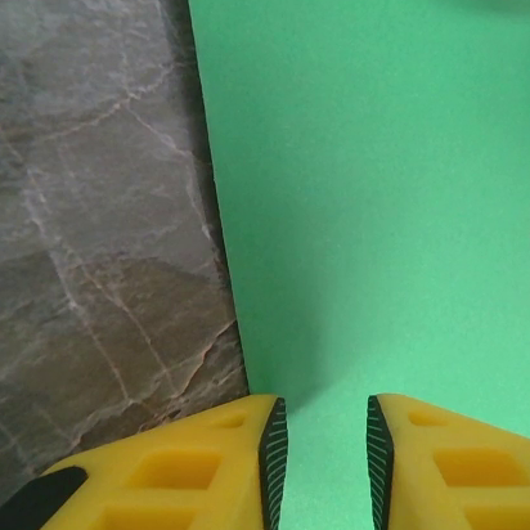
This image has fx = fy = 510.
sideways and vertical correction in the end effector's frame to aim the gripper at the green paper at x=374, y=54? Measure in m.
0.009 m to the right; 0.060 m up.

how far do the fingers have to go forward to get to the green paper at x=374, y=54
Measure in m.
Approximately 0.030 m.

